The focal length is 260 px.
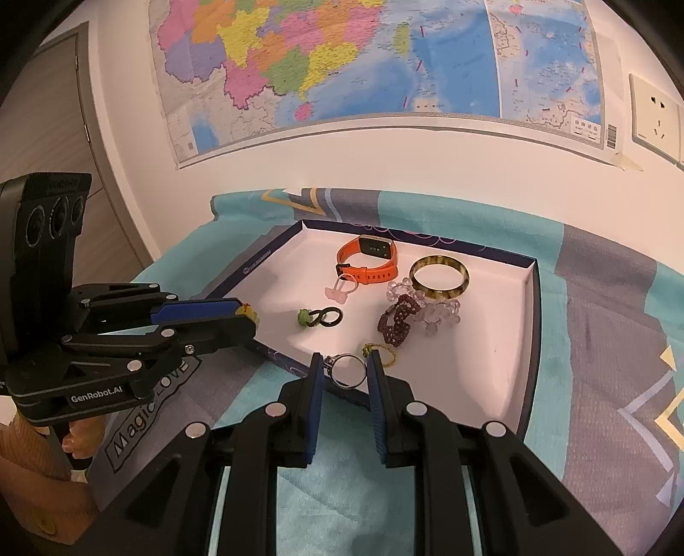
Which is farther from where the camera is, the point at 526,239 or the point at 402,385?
the point at 526,239

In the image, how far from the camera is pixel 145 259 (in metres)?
1.148

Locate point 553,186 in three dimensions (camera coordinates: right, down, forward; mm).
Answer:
(250, -130, 216)

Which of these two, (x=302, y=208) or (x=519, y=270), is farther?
(x=302, y=208)

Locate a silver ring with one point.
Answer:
(349, 371)

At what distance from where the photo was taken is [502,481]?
45 mm

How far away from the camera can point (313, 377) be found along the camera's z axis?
100 mm

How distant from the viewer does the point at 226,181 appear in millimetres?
525

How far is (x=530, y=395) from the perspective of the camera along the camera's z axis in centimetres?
12.3

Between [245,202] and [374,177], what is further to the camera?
[245,202]

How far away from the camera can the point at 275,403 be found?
0.266 feet

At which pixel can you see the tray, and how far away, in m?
(492, 342), 0.189 m

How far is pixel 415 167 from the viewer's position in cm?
30.8

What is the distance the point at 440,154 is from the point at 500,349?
9.46 inches

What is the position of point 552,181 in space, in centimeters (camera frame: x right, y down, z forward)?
(24.7, -13.5, 21.3)

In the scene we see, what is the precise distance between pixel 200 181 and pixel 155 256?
0.901m

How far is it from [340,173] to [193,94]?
16.91 inches

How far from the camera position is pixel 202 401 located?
0.194 metres

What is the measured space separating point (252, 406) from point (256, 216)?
409 mm
